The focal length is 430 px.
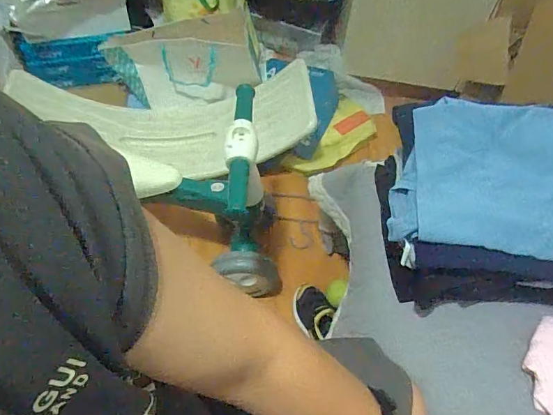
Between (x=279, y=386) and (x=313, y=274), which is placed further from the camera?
(x=313, y=274)

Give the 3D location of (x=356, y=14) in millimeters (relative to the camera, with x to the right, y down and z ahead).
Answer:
(250, -599, 1342)

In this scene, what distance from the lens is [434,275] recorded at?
1.797ft

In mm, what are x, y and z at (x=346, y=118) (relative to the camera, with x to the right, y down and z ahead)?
(217, -274, 1319)

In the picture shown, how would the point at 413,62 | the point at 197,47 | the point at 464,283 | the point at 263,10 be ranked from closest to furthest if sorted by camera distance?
the point at 464,283, the point at 197,47, the point at 413,62, the point at 263,10

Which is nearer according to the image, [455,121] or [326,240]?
[455,121]

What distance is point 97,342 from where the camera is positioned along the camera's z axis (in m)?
0.190

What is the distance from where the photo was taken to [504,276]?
53.0 centimetres

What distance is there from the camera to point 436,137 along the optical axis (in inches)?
23.43

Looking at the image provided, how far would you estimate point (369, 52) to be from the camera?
1362 millimetres

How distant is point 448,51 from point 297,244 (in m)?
0.681

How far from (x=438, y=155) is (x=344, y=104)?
2.619ft

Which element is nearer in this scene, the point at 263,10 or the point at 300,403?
the point at 300,403

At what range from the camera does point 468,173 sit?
0.562m

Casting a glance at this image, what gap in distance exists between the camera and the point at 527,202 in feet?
1.708

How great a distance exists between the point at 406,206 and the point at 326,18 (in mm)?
1058

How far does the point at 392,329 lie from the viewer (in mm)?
590

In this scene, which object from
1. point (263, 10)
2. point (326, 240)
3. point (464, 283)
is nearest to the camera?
point (464, 283)

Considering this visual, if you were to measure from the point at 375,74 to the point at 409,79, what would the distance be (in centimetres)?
11.0

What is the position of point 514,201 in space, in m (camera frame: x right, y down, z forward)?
(0.292, -0.007, 0.523)

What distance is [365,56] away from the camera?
137.4cm

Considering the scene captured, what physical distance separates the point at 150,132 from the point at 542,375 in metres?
1.140

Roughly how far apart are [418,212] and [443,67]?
2.821ft
